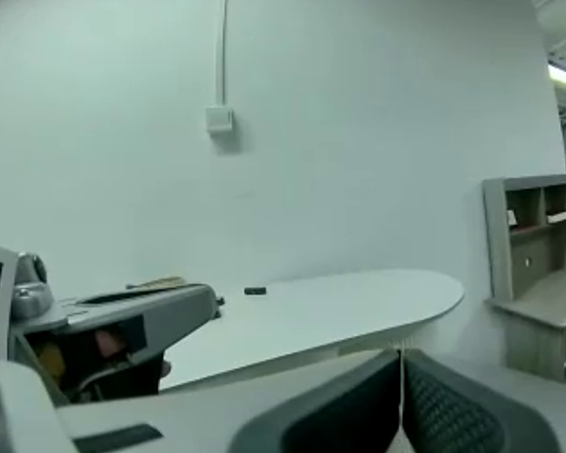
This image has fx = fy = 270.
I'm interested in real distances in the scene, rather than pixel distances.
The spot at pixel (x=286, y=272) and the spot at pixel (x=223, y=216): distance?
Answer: 28.9 cm
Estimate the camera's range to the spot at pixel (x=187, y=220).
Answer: 97.9 cm
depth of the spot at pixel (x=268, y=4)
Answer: 94.7 cm
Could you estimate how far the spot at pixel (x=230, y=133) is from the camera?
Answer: 97.0 cm
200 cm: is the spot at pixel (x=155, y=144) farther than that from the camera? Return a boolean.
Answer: false
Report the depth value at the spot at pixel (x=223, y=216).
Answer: 98.4 cm
